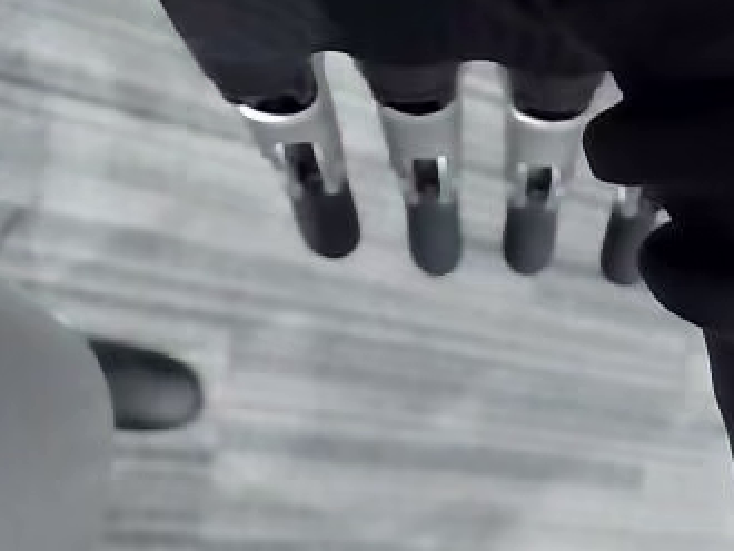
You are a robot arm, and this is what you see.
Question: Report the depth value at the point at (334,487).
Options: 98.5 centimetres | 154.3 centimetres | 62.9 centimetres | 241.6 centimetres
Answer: 62.9 centimetres

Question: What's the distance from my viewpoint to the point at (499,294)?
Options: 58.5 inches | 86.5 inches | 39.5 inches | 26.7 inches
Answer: 26.7 inches

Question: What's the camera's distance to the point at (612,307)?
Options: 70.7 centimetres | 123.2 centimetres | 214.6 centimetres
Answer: 70.7 centimetres

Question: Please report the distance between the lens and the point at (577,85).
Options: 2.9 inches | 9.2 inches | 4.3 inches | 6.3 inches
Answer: 4.3 inches

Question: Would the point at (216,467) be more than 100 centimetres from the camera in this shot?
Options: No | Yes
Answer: No

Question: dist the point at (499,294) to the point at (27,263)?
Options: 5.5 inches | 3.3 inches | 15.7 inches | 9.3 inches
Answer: 15.7 inches

